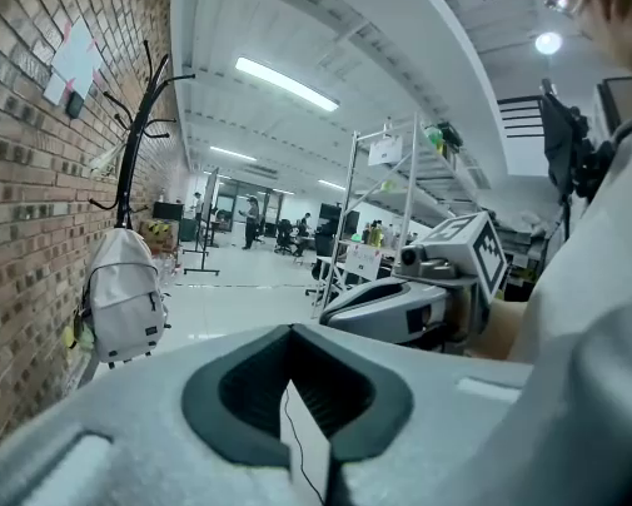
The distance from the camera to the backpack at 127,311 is 18 in.
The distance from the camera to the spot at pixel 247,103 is 99 in.
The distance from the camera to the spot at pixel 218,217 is 163 in.
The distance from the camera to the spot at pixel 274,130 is 137 in.
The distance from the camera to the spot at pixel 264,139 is 151 in.
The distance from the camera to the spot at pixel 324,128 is 122 in.
